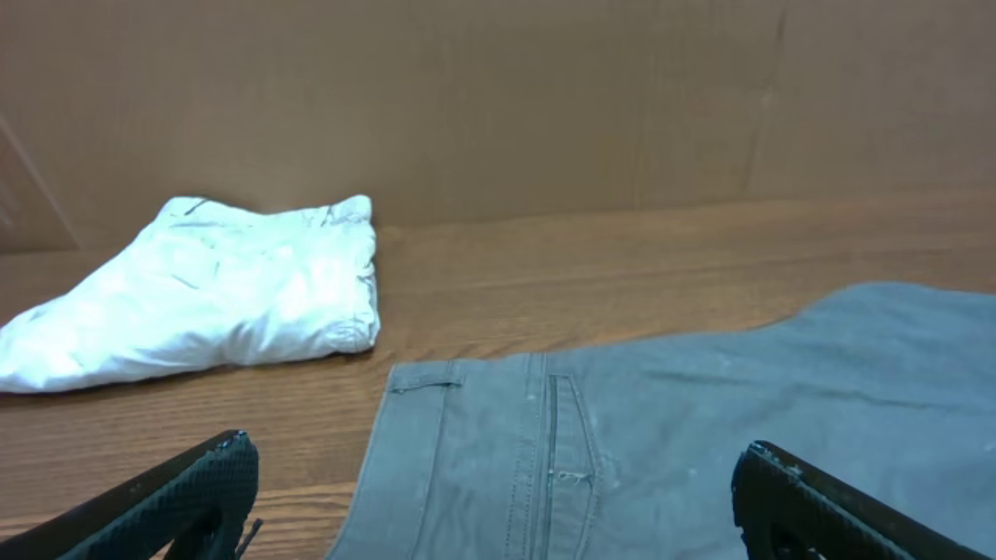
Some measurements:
State the distance between the gripper fingertips and the grey shorts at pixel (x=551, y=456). (Unit: cm) Answer in JSON.

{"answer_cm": 22.6}

